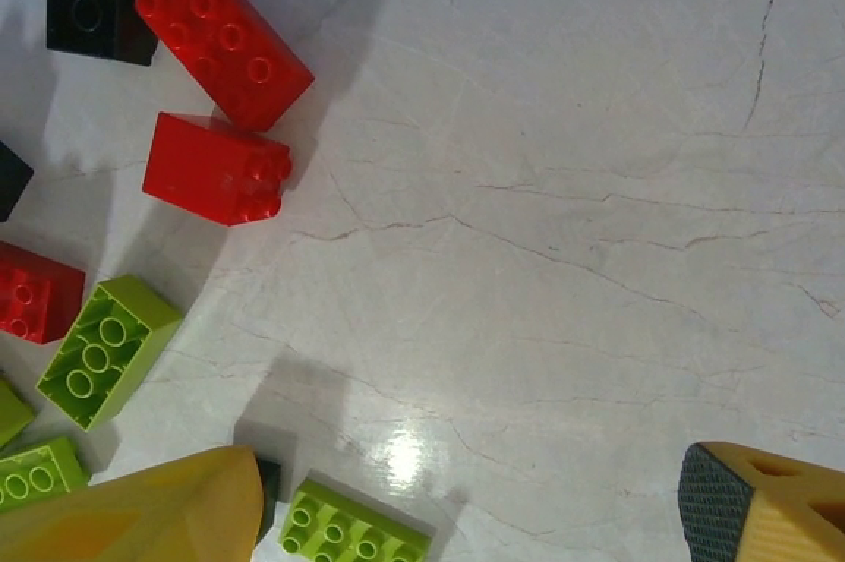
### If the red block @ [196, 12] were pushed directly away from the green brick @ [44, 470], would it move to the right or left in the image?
Right.

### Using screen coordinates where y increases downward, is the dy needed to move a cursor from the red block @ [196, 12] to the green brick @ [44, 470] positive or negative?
Positive.

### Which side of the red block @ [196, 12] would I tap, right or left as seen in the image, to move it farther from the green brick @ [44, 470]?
Left.

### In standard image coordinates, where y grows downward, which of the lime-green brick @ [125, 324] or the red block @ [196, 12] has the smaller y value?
The red block.

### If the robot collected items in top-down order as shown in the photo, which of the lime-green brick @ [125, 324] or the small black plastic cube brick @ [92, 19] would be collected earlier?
The small black plastic cube brick.

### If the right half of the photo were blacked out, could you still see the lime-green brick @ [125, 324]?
Yes.

